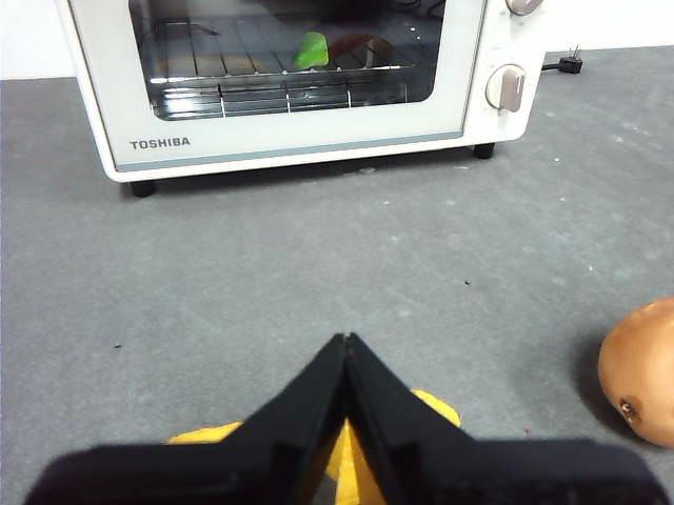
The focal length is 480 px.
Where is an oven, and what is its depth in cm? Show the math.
Pixel: (296, 147)
Edges: (83, 98), (533, 98)
Span in pixels = 533 - 83 = 450 px
Physical span ≈ 35.8 cm
Depth = focal length · physical span / span in pixels = 480 · 35.8 / 450 = 38.2 cm
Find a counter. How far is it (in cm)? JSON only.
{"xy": [317, 274], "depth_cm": 32.8}
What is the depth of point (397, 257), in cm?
34.4
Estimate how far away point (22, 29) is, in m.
0.607
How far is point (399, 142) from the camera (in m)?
0.419
